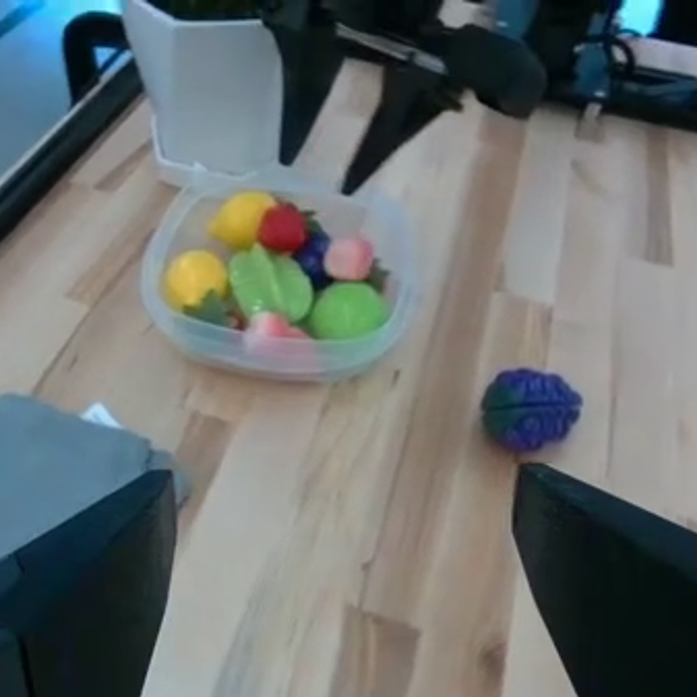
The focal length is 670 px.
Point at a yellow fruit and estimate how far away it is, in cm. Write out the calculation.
Pixel: (234, 226)
Opposite edges: (225, 245), (254, 193)
Apparent span = √((254 − 225)² + (245 − 193)²) = 60 px
Real span ≈ 4.2 cm
Distance = focal length × real span / apparent span = 670 × 4.2 / 60 = 46.9 cm
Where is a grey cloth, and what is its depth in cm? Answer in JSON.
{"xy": [40, 462], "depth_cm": 37.4}
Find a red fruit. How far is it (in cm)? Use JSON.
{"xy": [284, 230], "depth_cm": 44.1}
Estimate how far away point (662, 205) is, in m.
0.576
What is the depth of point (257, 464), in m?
0.396
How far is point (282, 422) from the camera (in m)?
0.416
